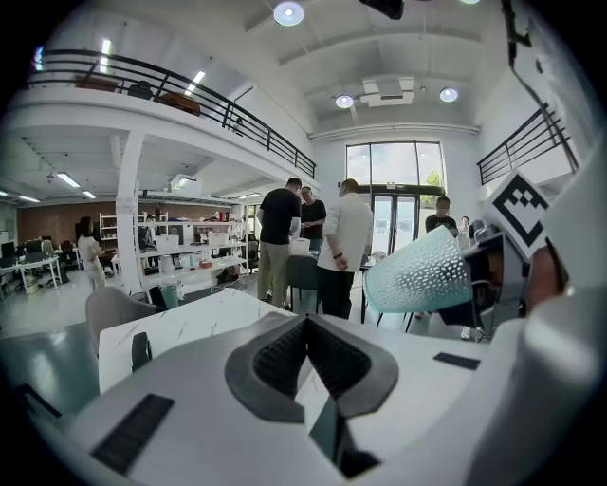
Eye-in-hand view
Q: Quick check: how far is the surface at (358, 313) from the table at (190, 327)? (in feet) Digits only.
A: 6.6
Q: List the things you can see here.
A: I can see black gripper jaws, a white table, chairs, a perforated light teal object, a black-and-white marker, shelves, railings, ceiling lights, glass doors and several people.
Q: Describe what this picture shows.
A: A fisheye view from a gripper shows a bright, high-ceilinged workspace where several people stand beyond a white table, with shelves and an upper level with railings around them.
Q: Does the table at (190, 327) lie beyond 3 feet of the camera? Return a boolean.
A: false
Q: Of the surface at (362, 263) and the surface at (416, 145), which lies nearer to the camera?
A: surface at (362, 263)
